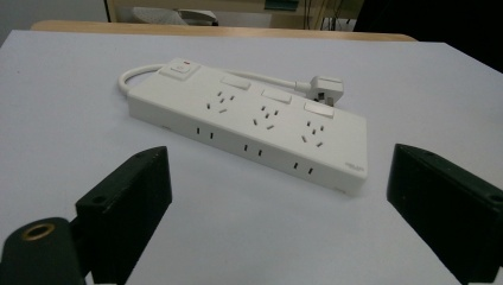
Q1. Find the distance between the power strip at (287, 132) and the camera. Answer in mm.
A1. Roughly 223 millimeters.

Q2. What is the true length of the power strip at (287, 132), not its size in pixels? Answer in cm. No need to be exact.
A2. My estimate is 21 centimeters.

